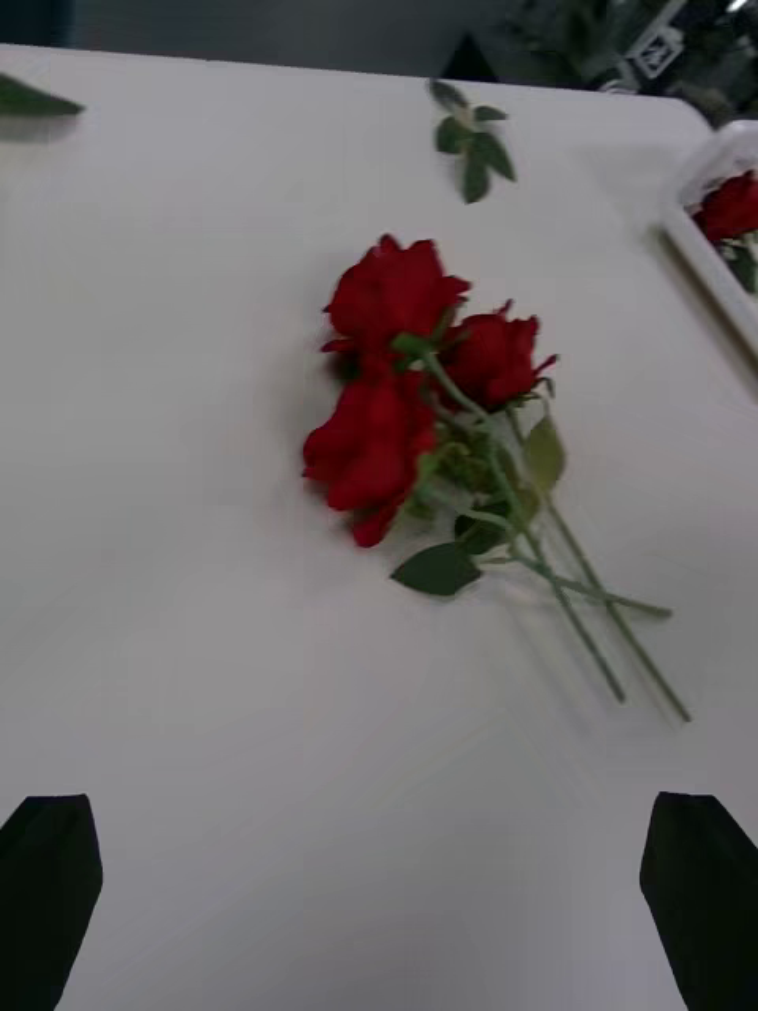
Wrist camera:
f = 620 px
Prompt: Would it be wrong to say the bloom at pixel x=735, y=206 is in the right half of the picture?
Response: no

Prompt: Suppose the rose at pixel x=493, y=359 stays put and the red flower at pixel x=371, y=447 is blown away from it. Would the red flower at pixel x=371, y=447 drift to the right in the photo?
Response: no

Prompt: An arrow in the image starts at the bloom and ends at the rose at pixel x=493, y=359. Ignoring vertical movement, which way does it point, right or left?
Response: left

Prompt: If you moved straight from the lens to each object at the same pace, which trip, to the bloom or the rose at pixel x=493, y=359, would be quicker?
Response: the rose

Prompt: If the camera moved only as far as the red flower at pixel x=371, y=447 is away, would it still fall short of the bloom?
Response: yes

